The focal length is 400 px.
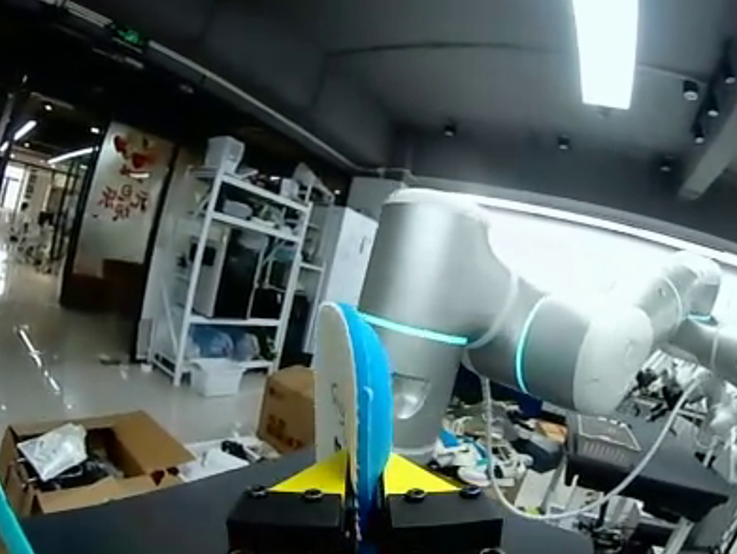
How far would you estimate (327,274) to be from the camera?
441.7 centimetres

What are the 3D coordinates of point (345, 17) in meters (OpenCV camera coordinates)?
(-0.202, -2.373, 3.075)

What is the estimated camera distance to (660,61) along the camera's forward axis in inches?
85.55

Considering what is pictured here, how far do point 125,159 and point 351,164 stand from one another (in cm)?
317.8

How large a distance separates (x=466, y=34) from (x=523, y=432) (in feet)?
10.210

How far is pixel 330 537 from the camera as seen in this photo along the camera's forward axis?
6.8cm

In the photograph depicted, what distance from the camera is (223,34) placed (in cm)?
284.2

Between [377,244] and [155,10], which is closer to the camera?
[377,244]

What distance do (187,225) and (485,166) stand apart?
11.841 ft

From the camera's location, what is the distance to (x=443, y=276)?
30.1cm

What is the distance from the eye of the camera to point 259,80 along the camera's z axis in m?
3.347

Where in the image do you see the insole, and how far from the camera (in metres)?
(360, 411), 0.099 metres

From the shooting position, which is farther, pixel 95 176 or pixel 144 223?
pixel 144 223

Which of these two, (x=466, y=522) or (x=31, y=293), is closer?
(x=466, y=522)

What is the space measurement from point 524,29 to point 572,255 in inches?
116.18

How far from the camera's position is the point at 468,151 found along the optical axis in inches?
195.18

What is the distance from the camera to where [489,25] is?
8.847 feet

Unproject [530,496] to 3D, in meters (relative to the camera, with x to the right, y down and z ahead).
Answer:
(1.057, 1.399, 2.135)
